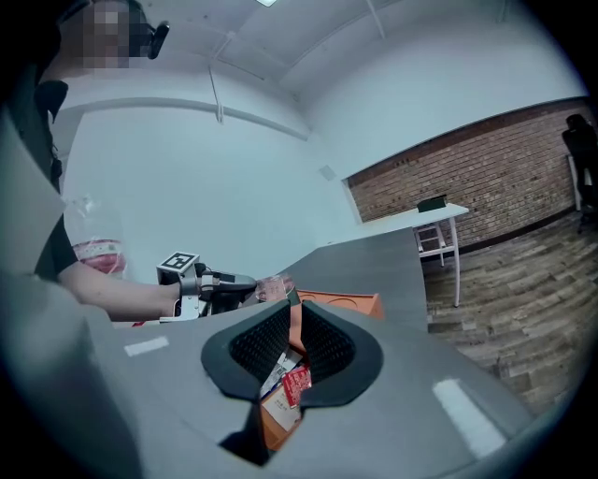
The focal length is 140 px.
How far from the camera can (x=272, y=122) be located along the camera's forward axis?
1.197 meters

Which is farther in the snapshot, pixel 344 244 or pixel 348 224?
pixel 348 224

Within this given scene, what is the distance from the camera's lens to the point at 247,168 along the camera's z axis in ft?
3.063

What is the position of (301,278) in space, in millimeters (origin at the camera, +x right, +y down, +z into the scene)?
(10, 223, 676)

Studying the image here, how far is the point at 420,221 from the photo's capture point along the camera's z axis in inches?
30.90

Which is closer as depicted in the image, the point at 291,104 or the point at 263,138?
the point at 263,138

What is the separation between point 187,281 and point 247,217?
2.307 feet

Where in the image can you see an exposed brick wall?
[467,178]

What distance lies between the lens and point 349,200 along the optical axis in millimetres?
1753

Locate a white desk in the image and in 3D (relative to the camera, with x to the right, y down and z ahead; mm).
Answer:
(421, 216), at (921, -122, 867)

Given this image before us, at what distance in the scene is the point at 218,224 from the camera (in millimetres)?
716

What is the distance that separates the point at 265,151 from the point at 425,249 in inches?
57.63

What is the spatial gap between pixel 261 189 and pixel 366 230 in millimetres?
929

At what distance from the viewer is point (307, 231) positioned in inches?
48.51

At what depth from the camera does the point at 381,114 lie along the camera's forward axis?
119.3cm

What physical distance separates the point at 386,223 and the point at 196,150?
1540 millimetres

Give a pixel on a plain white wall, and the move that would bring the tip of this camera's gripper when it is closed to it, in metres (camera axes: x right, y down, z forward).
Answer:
(234,186), offset (-0.409, -0.348, 0.727)

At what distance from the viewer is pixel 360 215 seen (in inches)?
72.14

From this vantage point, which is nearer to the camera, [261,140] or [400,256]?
[400,256]

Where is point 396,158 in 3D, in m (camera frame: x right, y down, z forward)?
(1.140, -0.871, 1.356)
